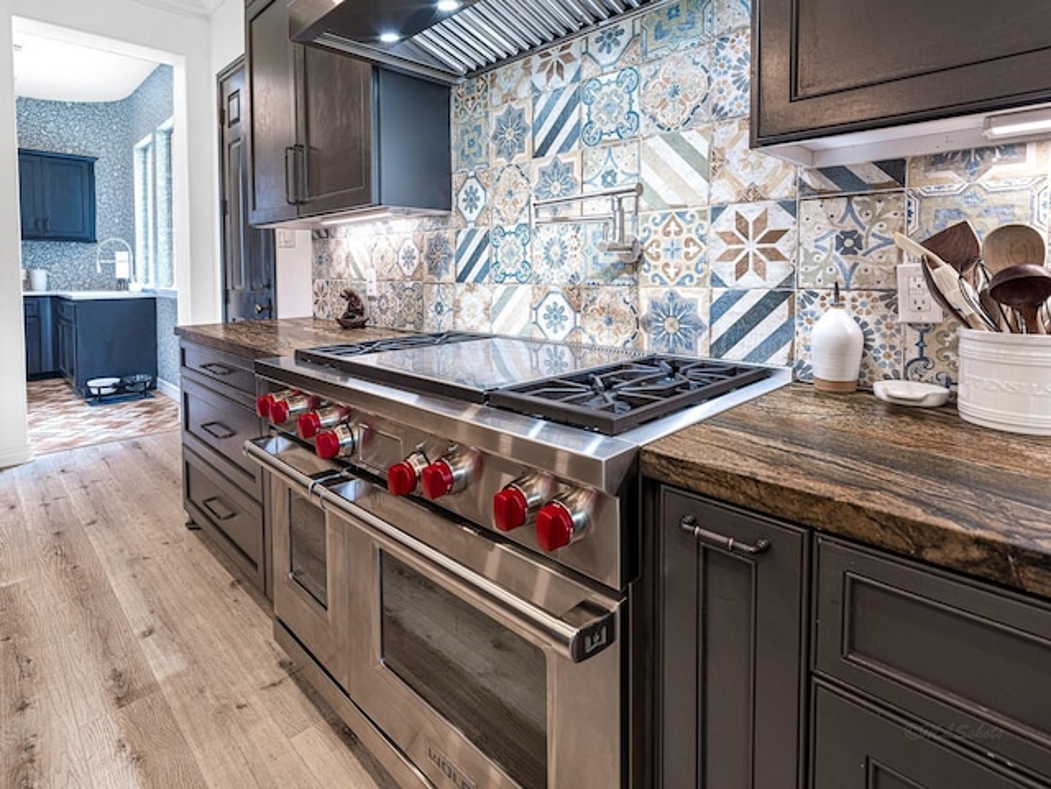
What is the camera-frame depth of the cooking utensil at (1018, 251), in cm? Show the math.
Edge pixels: (981, 250), (1046, 250)
Physical size across the view ≈ 10.2 cm
Size in pixels = 1046 − 981 = 65 px
Focal length ≈ 660 px
Depth = focal length × physical size / size in pixels = 660 × 10.2 / 65 = 103.6 cm
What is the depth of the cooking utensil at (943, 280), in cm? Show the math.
Edge pixels: (958, 222), (983, 330)
Physical size across the view ≈ 17.0 cm
Size in pixels = √((983 − 958)² + (330 − 222)²) = 111 px
Depth = focal length × physical size / size in pixels = 660 × 17.0 / 111 = 101.1 cm
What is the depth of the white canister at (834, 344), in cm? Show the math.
Edge pixels: (836, 306), (836, 392)
Physical size across the view ≈ 16.3 cm
Size in pixels = 392 − 306 = 86 px
Depth = focal length × physical size / size in pixels = 660 × 16.3 / 86 = 125.1 cm
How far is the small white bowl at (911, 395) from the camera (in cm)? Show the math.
Edge pixels: (872, 389), (949, 397)
Physical size across the view ≈ 13.4 cm
Size in pixels = √((949 − 872)² + (397 − 389)²) = 77 px
Depth = focal length × physical size / size in pixels = 660 × 13.4 / 77 = 114.9 cm
